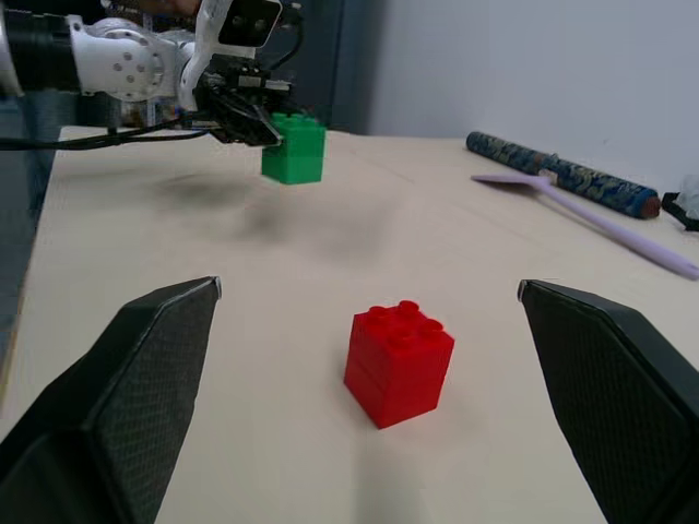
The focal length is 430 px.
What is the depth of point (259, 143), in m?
0.313
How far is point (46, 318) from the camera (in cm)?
21.5
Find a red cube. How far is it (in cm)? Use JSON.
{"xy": [399, 361], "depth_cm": 16.3}
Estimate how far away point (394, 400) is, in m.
0.173
